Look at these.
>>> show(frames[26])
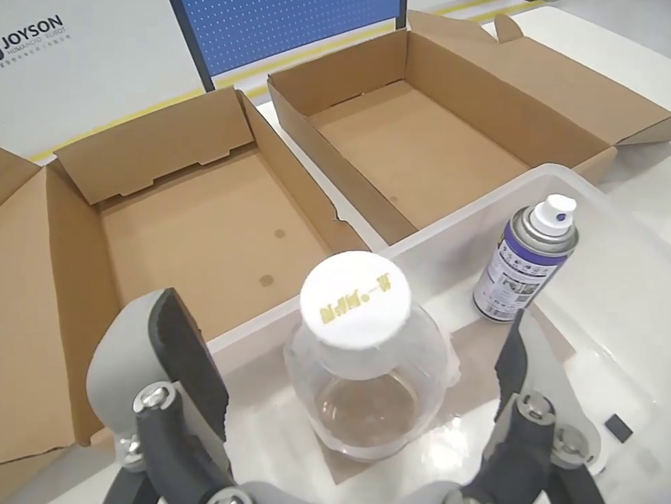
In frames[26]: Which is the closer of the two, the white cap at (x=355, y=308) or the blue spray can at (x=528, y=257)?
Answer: the white cap
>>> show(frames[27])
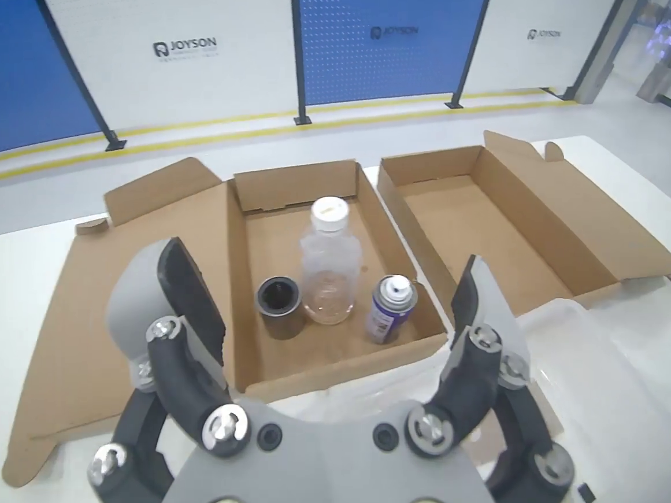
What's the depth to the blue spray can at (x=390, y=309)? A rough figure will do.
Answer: about 27 cm
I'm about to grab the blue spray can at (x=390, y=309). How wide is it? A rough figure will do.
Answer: about 4 cm
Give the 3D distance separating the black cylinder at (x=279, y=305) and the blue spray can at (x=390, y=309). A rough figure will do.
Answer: about 13 cm
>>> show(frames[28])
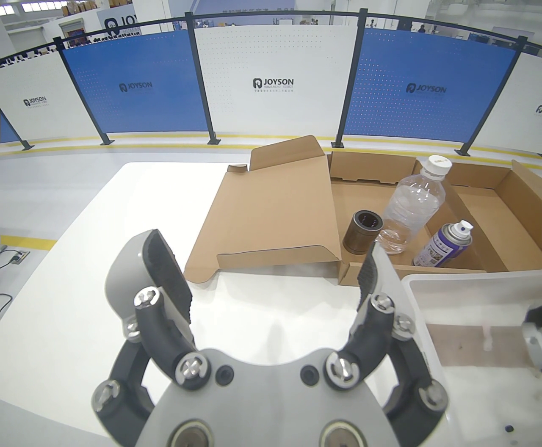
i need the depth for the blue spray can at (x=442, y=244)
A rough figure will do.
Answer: about 29 cm
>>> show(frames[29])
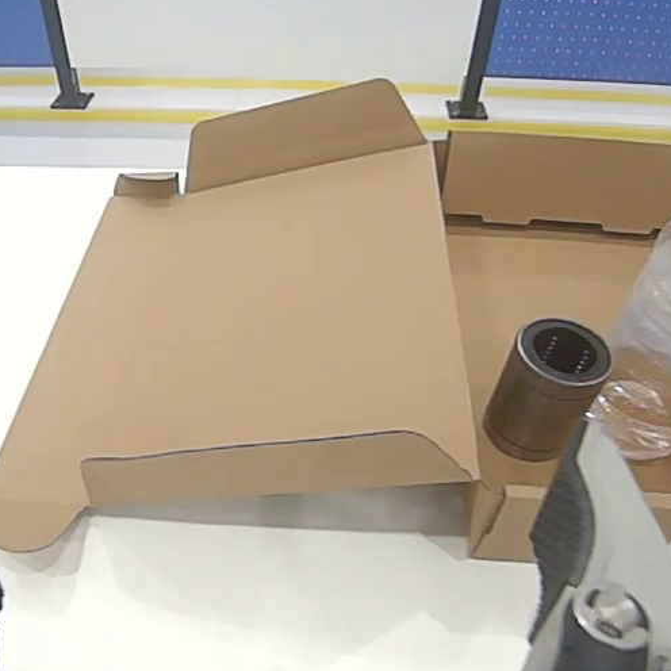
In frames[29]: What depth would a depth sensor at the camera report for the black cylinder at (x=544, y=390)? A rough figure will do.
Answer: about 34 cm
